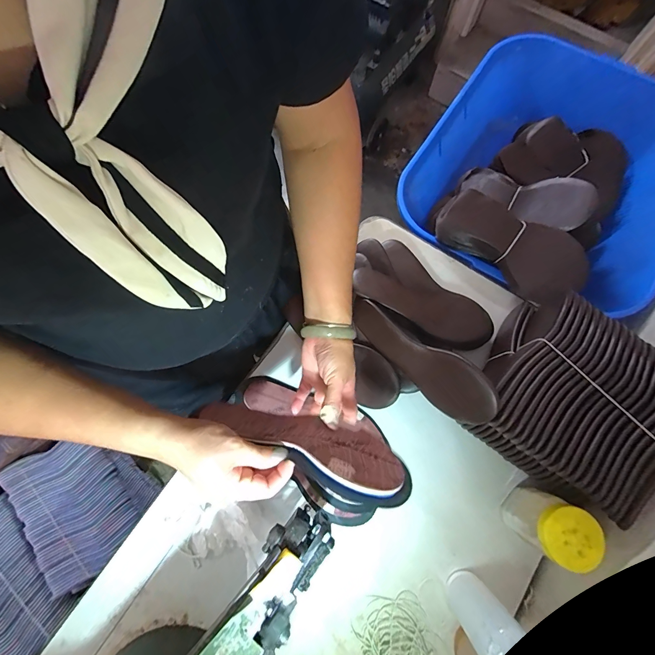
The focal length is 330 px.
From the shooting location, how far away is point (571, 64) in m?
0.775

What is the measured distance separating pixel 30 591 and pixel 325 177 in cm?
132.3

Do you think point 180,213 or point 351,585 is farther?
point 351,585

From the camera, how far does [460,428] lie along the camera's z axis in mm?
510

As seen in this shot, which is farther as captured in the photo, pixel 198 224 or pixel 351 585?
pixel 351 585

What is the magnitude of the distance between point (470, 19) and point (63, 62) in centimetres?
205.7

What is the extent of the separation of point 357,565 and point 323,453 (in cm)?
26.1

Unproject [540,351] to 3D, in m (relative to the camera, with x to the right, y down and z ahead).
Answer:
(0.277, 0.031, 0.428)

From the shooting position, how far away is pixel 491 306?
0.594m

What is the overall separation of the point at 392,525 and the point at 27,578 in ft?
3.583

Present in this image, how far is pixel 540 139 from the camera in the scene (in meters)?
0.735

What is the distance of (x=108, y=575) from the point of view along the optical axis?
1.591ft

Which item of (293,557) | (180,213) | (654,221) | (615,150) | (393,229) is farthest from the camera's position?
(615,150)

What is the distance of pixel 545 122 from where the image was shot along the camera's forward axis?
0.744 meters

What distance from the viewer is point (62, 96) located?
0.435ft

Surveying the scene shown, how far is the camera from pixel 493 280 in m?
0.615

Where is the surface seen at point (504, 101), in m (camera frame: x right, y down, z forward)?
(0.459, -0.586, 0.855)

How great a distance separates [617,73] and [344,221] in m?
0.879

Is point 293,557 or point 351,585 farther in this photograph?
point 351,585

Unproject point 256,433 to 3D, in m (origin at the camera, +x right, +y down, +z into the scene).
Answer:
(-0.082, 0.122, 0.379)

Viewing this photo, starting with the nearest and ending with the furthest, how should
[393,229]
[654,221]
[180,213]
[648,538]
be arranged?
1. [180,213]
2. [648,538]
3. [393,229]
4. [654,221]

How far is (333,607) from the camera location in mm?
468

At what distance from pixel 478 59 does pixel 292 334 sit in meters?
1.655
